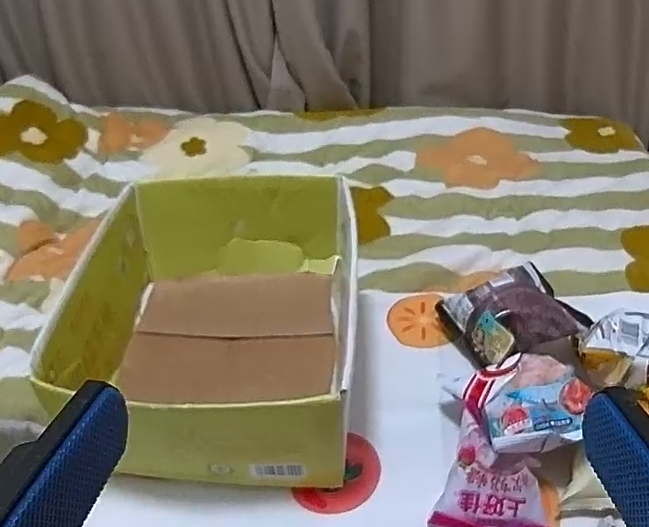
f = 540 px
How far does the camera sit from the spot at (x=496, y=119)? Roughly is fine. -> 1.3 m.
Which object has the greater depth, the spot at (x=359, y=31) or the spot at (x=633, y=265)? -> The spot at (x=359, y=31).
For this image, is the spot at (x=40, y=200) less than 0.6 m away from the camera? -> No.
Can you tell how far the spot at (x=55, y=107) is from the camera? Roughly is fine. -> 1.3 m.
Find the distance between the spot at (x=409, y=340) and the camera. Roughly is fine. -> 0.5 m.
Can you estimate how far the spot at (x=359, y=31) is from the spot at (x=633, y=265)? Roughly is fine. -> 1.0 m.
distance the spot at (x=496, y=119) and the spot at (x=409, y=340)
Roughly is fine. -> 1.0 m.
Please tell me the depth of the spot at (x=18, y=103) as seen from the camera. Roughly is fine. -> 1.3 m.
